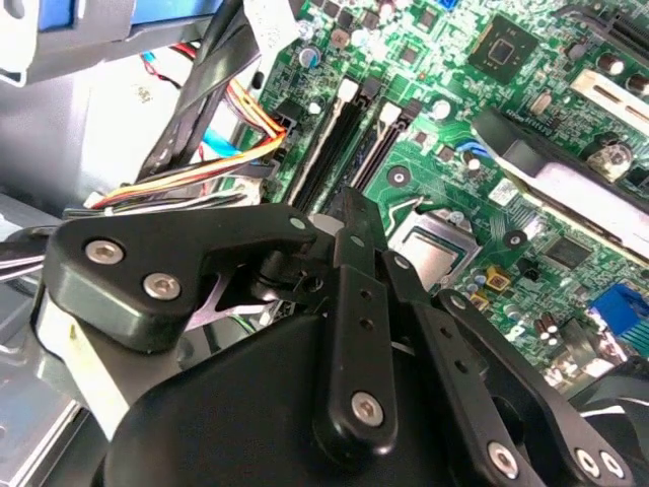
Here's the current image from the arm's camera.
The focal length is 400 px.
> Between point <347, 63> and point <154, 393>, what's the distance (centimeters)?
~16.4 cm
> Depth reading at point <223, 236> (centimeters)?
~9.8 cm
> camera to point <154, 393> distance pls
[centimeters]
~6.0 cm
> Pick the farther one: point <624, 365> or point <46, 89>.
point <46, 89>
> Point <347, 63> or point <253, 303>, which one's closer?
point <253, 303>
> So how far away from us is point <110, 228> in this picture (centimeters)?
~8.1 cm
